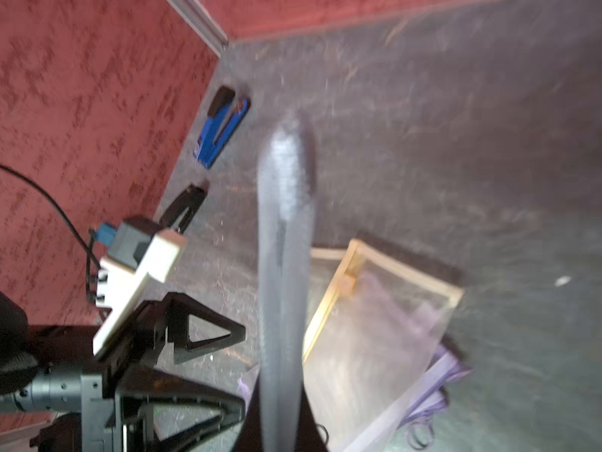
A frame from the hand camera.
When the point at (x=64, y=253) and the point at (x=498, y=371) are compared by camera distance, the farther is the point at (x=64, y=253).
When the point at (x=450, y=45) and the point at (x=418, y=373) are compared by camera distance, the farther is the point at (x=450, y=45).
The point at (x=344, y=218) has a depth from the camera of 34.8 cm.
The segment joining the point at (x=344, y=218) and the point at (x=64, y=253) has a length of 60.5 cm.
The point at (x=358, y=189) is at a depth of 34.8 cm.
